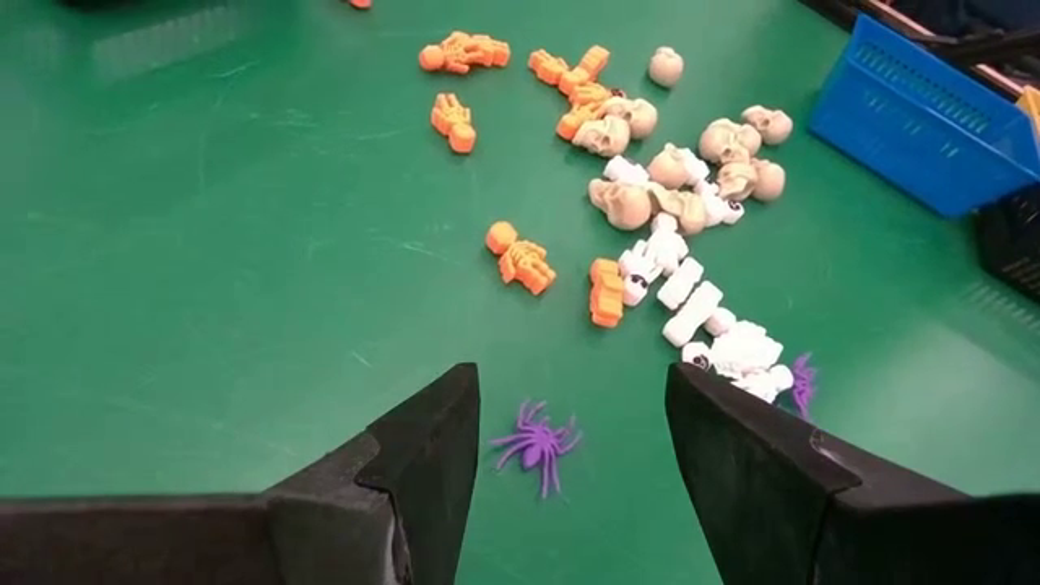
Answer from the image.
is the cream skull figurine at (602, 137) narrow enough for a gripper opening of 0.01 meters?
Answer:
No.
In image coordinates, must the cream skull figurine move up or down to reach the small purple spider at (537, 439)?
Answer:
Down.
